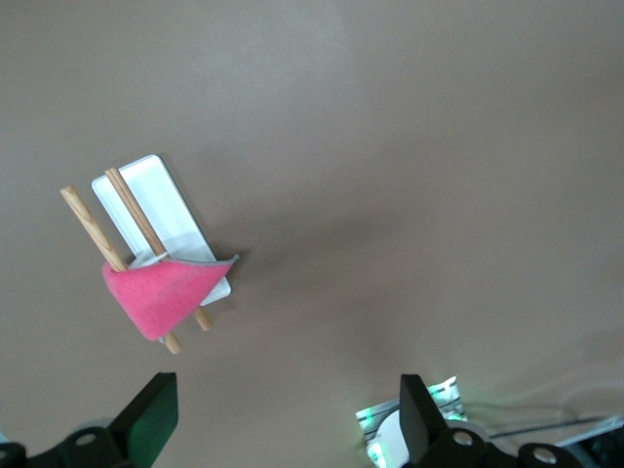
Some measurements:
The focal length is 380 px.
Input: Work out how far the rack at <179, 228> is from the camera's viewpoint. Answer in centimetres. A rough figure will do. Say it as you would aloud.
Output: fifty-seven centimetres
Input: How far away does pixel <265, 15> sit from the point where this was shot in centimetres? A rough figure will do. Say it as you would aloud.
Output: forty-nine centimetres
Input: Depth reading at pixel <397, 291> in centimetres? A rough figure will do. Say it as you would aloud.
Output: sixty-four centimetres
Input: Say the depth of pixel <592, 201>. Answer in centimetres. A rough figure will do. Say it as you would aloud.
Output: sixty-two centimetres
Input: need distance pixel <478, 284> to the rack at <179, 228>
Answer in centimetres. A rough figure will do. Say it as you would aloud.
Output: fifty centimetres
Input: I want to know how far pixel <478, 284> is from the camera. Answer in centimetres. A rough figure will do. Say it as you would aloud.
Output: sixty-five centimetres
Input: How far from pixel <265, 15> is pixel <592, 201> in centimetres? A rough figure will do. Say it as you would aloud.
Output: fifty-eight centimetres
